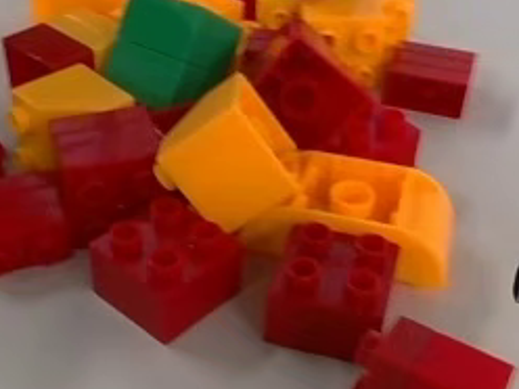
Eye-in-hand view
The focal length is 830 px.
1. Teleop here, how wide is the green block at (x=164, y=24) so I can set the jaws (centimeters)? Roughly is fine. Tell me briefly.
The breadth of the green block at (x=164, y=24) is about 2cm.
